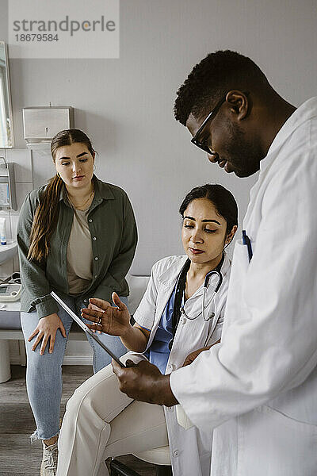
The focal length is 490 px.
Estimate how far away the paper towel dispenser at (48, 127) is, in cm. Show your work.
Opposite edges: (22, 124), (74, 124)
Actual span ≈ 27.6 cm
Span in the image = 74 − 22 = 52 px
Distance = focal length × actual span ÷ span in the image = 490 × 27.6 ÷ 52 = 260.1 cm
